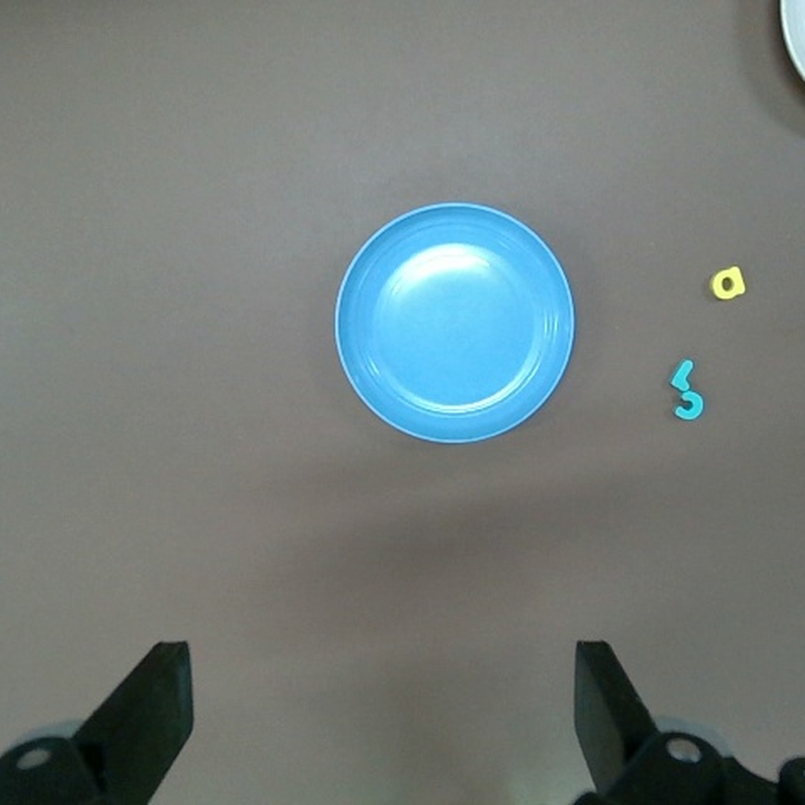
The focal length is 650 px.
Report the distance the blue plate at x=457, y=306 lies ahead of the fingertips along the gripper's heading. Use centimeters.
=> 39.9
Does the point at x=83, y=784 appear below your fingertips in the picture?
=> yes
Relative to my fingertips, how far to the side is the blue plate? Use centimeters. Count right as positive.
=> +3.6
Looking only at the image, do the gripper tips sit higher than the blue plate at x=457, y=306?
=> no
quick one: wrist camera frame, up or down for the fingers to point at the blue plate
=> up
